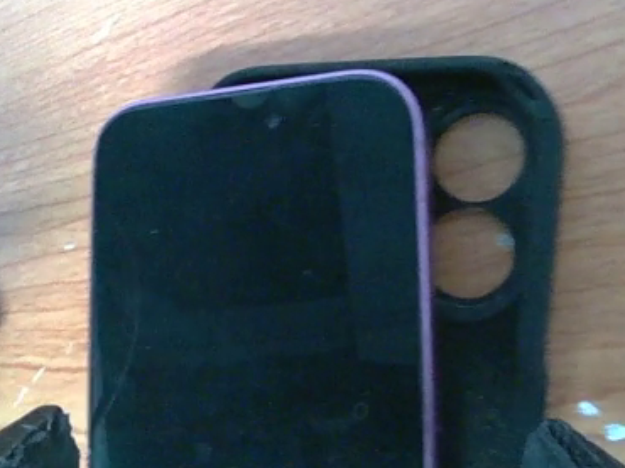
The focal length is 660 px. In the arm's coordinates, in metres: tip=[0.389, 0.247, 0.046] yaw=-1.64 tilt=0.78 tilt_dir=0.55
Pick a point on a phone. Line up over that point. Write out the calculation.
Phone: at (262, 441)
Spot straight below the gripper: (362, 418)
Error right in the image ~ -0.020 m
Error up in the image ~ -0.005 m
Image right, in the arm's axes = (cos(yaw), sin(yaw)) = (cos(-1.64), sin(-1.64)) = (-0.069, -0.998)
Image up, in the arm's axes = (-sin(yaw), cos(yaw)) = (0.998, -0.069)
Move = error right * image right + error up * image up = -0.020 * (-0.069, -0.998) + (-0.005) * (0.998, -0.069) = (-0.004, 0.020) m
New position = tip + move = (0.389, 0.247) + (-0.004, 0.020) = (0.385, 0.267) m
Length of the move = sqrt((-0.004)**2 + 0.020**2) = 0.02040 m
Lined up before the move (within 0.02 m)? 0.02040 >= 0.02, so no
